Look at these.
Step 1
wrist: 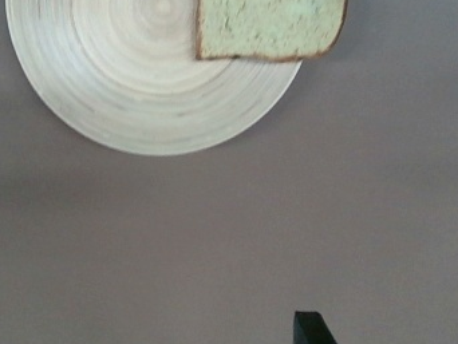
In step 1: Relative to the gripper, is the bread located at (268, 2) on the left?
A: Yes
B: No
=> B
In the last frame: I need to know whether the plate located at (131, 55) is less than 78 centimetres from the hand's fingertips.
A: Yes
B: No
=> A
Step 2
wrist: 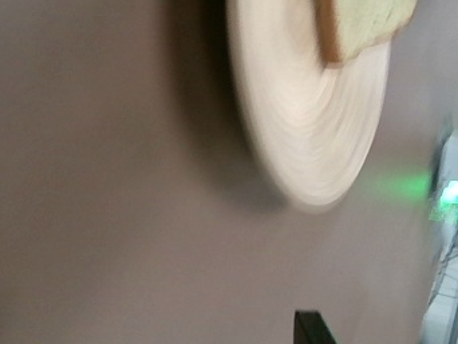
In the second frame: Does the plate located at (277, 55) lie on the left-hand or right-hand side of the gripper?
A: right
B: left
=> A
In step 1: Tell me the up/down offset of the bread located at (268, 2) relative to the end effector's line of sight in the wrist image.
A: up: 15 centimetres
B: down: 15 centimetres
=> A
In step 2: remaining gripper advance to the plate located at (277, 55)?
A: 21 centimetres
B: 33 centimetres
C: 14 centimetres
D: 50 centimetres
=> A
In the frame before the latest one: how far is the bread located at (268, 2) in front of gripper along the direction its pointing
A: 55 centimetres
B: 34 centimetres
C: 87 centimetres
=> B
